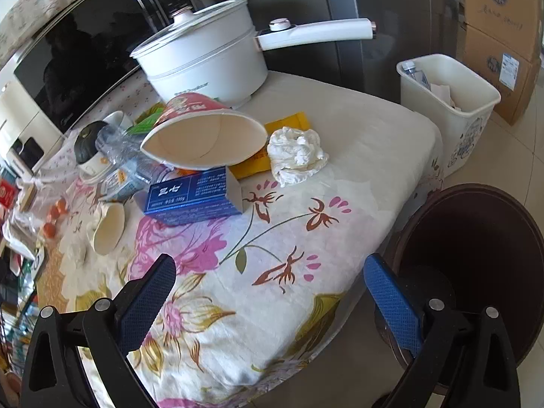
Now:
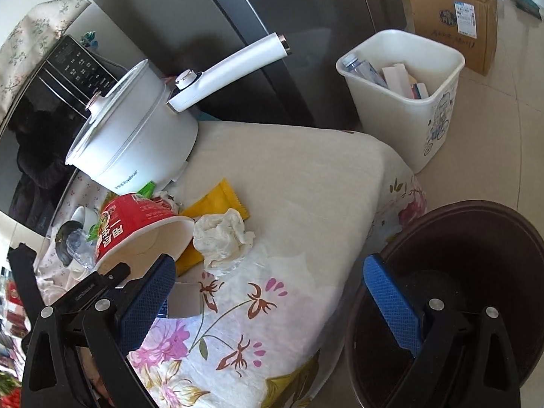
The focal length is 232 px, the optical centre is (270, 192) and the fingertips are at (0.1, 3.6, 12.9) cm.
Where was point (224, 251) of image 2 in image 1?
[306, 156]
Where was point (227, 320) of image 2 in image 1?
[280, 231]
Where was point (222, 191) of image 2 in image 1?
[297, 121]
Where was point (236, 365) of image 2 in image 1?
[281, 280]
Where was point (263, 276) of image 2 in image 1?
[327, 194]
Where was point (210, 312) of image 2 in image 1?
[260, 222]
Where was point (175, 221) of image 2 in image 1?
[253, 122]
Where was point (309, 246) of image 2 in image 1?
[374, 177]
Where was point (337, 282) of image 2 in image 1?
[395, 210]
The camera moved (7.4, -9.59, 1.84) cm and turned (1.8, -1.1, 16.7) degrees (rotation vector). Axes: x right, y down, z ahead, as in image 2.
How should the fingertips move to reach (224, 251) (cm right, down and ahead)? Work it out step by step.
Same point in image 1: (306, 156)
Lens distortion: small
With the camera's turn undone = (306, 156) rotated by (-1.8, 1.1, -16.7) degrees = (300, 154)
Shift in y = 154 - 251 = -97 px
Pixels from centre = 154 - 192 = -38 px
Depth = (focal length * move down - pixels from centre * move ahead) / shift = (232 * (-9.59) - (-38) * 1.84) / (-97) = (-2224.88 - (-69.92)) / (-97) = -2154.96 / (-97) = 22.2 cm
Right of the camera ~ -4.7 cm
Down from the camera ~ 5.8 cm
Offset = (right, down, depth) - fingertips = (-4.7, 5.8, 22.2) - (0.1, 3.6, 12.9) = (-4.8, 2.2, 9.3) cm
Between the fingers? no
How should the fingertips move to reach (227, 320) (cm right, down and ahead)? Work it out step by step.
Same point in image 1: (280, 231)
Lens distortion: too large to triangulate
Depth by eye ~ 21.9 cm
Right of the camera ~ -4.7 cm
Down from the camera ~ 13.8 cm
Offset = (right, down, depth) - fingertips = (-4.7, 13.8, 21.9) - (0.1, 3.6, 12.9) = (-4.8, 10.2, 9.0) cm
Between the fingers? no
